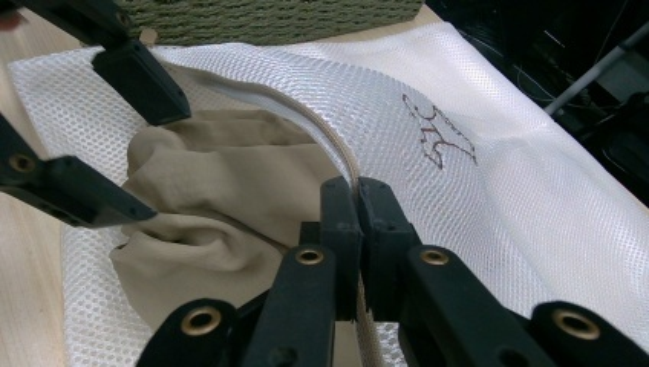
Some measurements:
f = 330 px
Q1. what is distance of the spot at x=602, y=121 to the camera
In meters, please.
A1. 0.91 m

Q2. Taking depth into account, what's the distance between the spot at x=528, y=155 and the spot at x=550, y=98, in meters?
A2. 1.62 m

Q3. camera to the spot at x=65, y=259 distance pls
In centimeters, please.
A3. 18 cm

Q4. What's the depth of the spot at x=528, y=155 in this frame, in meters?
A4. 0.34 m

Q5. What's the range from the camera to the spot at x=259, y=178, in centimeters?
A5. 17 cm

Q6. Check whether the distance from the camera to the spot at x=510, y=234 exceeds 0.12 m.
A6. Yes

